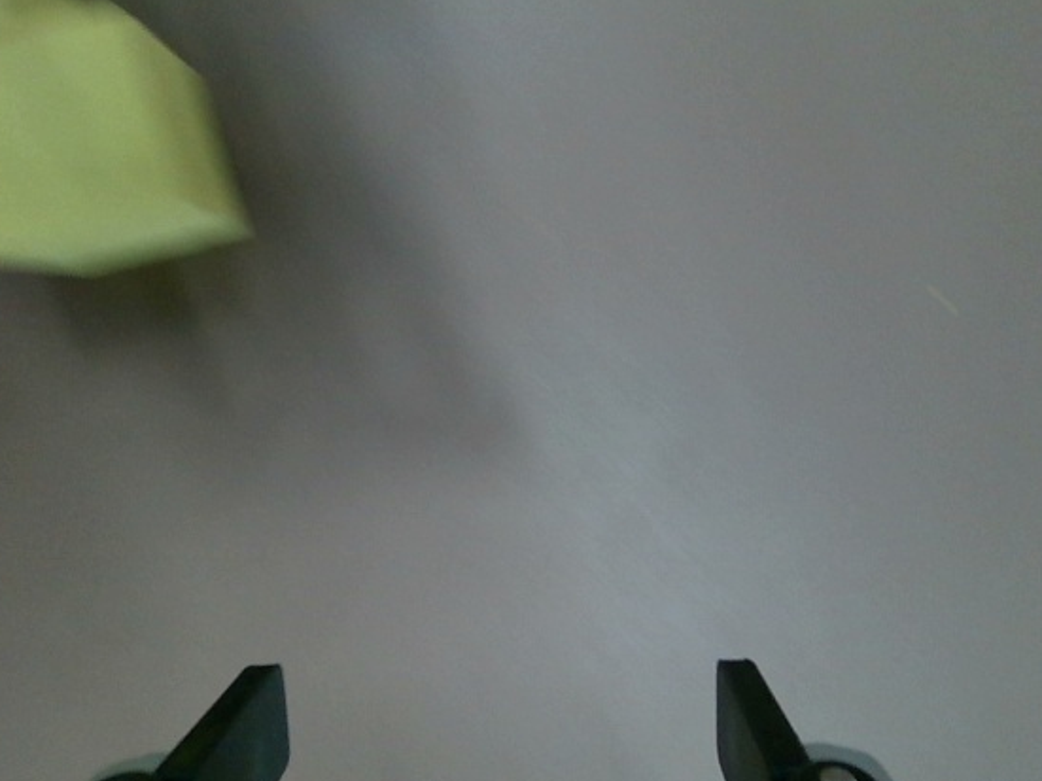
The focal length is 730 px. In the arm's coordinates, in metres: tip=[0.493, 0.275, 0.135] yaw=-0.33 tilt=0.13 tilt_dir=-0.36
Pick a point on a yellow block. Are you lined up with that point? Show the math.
Yellow block: pixel (82, 156)
Spot straight below the gripper: (478, 509)
Error right in the image ~ -0.117 m
Error up in the image ~ 0.128 m
Image right, in the arm's axes = (cos(yaw), sin(yaw)) = (cos(-0.33), sin(-0.33)) = (0.946, -0.324)
Image up, in the arm's axes = (-sin(yaw), cos(yaw)) = (0.324, 0.946)
Move = error right * image right + error up * image up = -0.117 * (0.946, -0.324) + 0.128 * (0.324, 0.946) = (-0.069, 0.159) m
Target = tip + move = (0.493, 0.275) + (-0.069, 0.159) = (0.424, 0.434) m
Distance to move = sqrt((-0.069)**2 + 0.159**2) = 0.173 m
Lined up (within 0.02 m)? 0.173 >= 0.02, so no
